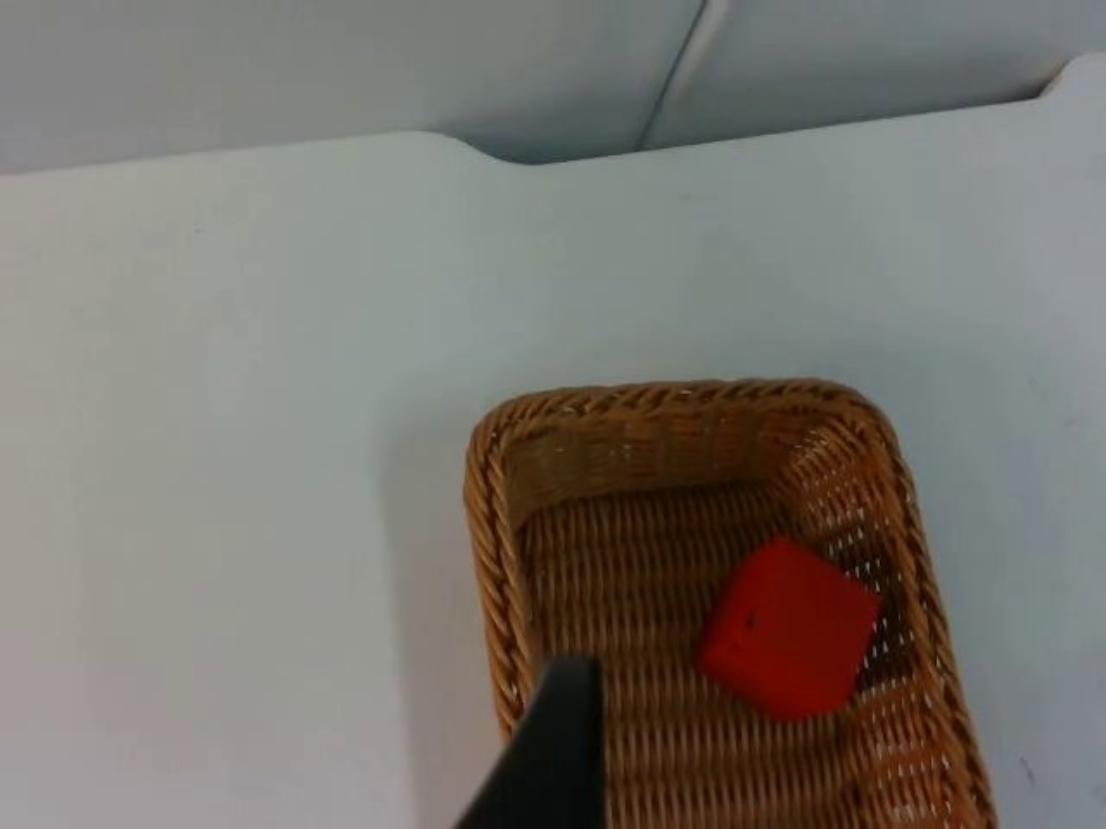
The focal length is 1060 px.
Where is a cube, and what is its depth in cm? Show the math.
Position in the image: (788, 626)
Edge pixels: (750, 704), (834, 567)
Size in pixels = sqrt((834 - 750)^2 + (704 - 567)^2) = 161 px
True size: about 6.6 cm
Depth = focal length * true size / size in pixels = 1060 * 6.6 / 161 = 43.5 cm
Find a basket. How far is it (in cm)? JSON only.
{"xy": [488, 537], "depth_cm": 39.1}
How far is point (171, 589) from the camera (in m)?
0.42
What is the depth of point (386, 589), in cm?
44.3
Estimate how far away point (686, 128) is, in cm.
61.2
